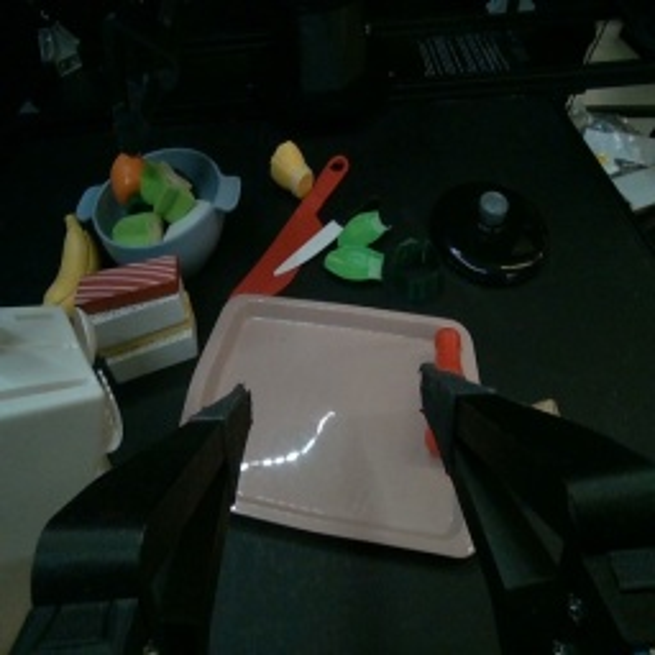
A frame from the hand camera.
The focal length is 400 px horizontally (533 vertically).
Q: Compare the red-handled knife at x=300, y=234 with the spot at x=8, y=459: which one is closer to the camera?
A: The spot at x=8, y=459
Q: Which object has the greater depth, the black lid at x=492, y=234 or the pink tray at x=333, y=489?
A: The black lid
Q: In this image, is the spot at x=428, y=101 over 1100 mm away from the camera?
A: No
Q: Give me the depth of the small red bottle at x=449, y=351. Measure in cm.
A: 30 cm
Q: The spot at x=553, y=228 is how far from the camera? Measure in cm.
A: 40 cm
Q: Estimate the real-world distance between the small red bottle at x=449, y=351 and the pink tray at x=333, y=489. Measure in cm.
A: 11 cm
